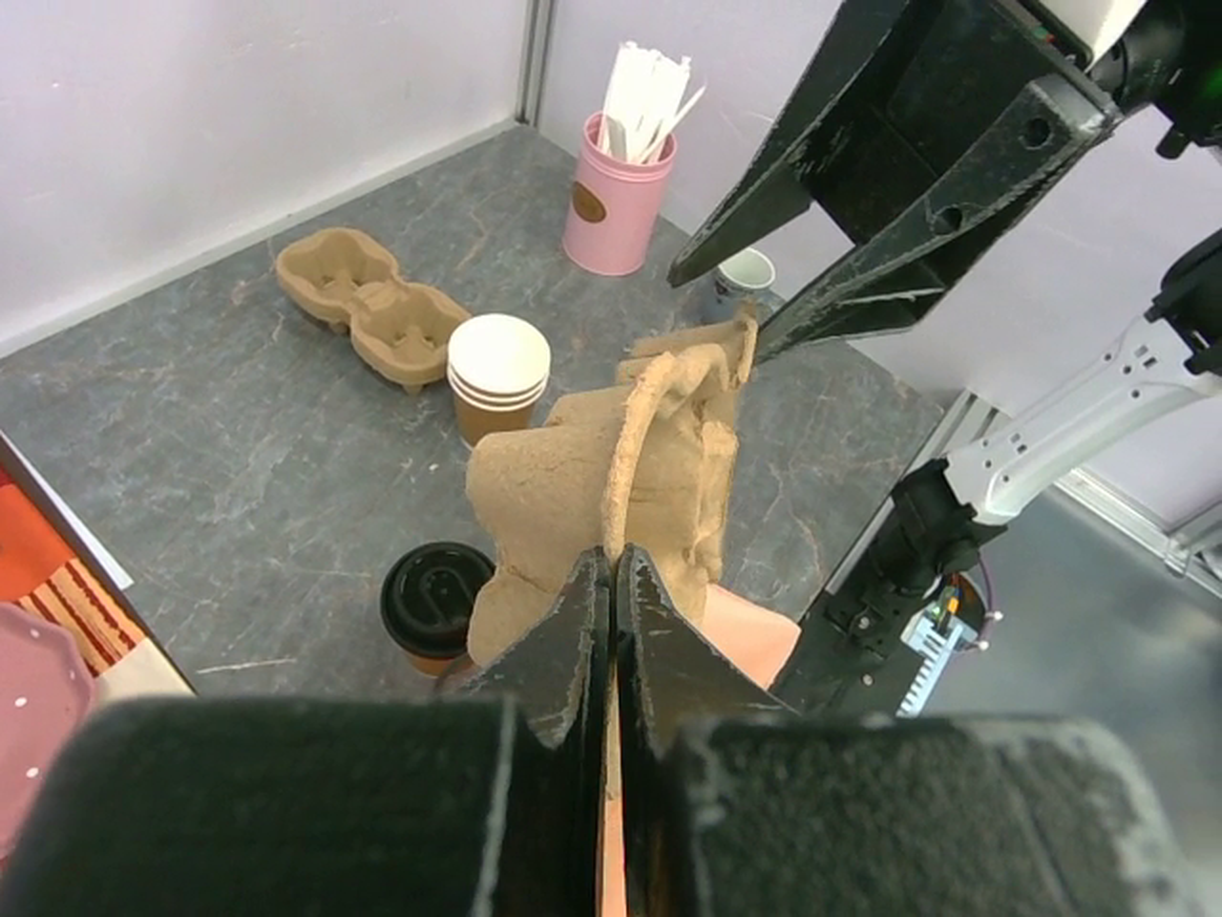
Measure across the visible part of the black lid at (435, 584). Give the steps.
Real span ≈ 8.3 cm
Edge pixels: (411, 652), (451, 543)
Span in the image = √((451 − 411)² + (652 − 543)²) = 116 px
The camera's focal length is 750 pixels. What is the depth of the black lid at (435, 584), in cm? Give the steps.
Distance = focal length × real span ÷ span in the image = 750 × 8.3 ÷ 116 = 53.7 cm
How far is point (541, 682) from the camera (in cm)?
8.0
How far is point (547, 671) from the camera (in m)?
0.084
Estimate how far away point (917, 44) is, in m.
0.233
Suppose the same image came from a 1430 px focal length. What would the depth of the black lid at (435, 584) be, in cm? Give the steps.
Distance = focal length × real span ÷ span in the image = 1430 × 8.3 ÷ 116 = 102.3 cm
